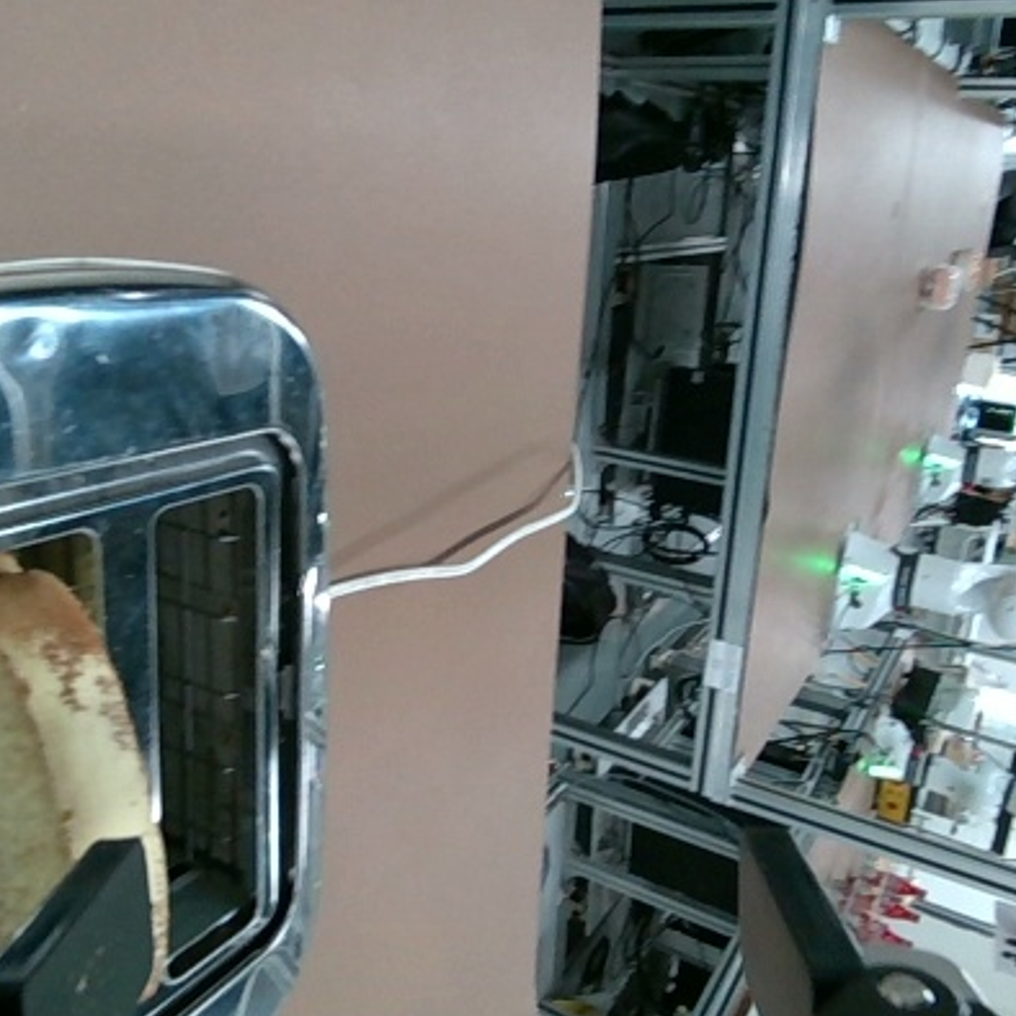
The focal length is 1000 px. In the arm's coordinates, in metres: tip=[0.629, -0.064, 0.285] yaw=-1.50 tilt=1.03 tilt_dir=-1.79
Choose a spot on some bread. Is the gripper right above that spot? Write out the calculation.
Bread: pixel (47, 728)
Where the gripper would land: (140, 713)
Error right in the picture ≈ -0.017 m
Error up in the picture ≈ 0.004 m
Picture right, in the arm's axes = (cos(yaw), sin(yaw)) = (cos(-1.50), sin(-1.50)) = (0.071, -0.997)
Picture up, in the arm's axes = (-sin(yaw), cos(yaw)) = (0.997, 0.071)
Move = error right × picture right + error up × picture up = -0.017 × (0.071, -0.997) + 0.004 × (0.997, 0.071) = (0.003, 0.017) m
Target = tip + move = (0.629, -0.064) + (0.003, 0.017) = (0.632, -0.047) m
Distance to move = √(0.003² + 0.017²) = 0.017 m
Lined up (within 0.02 m)? 0.017 < 0.02, so yes
